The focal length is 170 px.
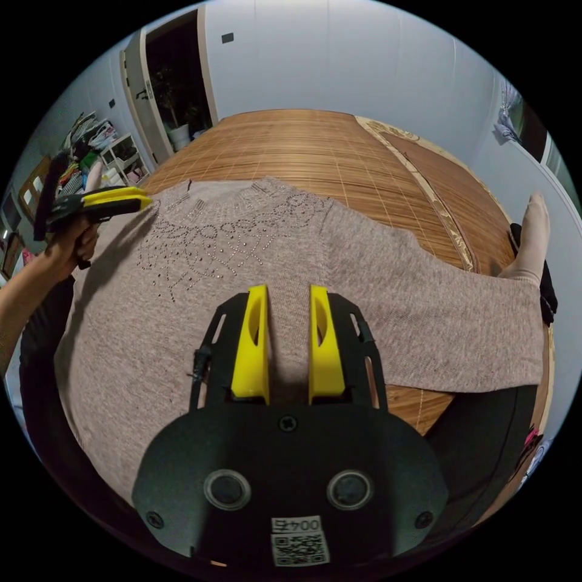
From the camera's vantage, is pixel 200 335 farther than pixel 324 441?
Yes

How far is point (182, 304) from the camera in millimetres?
177

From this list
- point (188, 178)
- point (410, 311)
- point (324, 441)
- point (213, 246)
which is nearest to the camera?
point (324, 441)

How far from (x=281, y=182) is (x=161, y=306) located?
268mm

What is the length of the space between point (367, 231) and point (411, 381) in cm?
19.1

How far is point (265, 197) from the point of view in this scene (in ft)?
0.793

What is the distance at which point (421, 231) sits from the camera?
221mm

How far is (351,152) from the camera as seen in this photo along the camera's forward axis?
34.3 cm

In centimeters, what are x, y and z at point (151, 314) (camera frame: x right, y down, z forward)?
(-17.4, 2.2, 17.1)

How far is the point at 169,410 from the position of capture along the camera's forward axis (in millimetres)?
131

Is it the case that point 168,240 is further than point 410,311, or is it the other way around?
point 168,240

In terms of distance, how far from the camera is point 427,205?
25.3cm

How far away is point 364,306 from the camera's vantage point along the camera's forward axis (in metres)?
0.168

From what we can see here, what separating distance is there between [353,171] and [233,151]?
33.1 cm

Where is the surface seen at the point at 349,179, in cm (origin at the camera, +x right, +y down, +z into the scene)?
(11.9, -23.1, 27.6)

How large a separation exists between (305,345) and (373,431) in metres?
0.114

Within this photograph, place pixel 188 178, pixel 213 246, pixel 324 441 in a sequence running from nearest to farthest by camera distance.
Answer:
1. pixel 324 441
2. pixel 213 246
3. pixel 188 178

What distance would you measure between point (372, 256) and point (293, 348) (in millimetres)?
143

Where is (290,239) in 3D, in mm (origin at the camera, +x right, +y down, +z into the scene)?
(1, -73, 207)

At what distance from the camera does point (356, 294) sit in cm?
17.3

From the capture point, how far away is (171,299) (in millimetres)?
179

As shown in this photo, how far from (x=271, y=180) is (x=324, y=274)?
8.24 inches

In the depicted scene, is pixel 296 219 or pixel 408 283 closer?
pixel 408 283
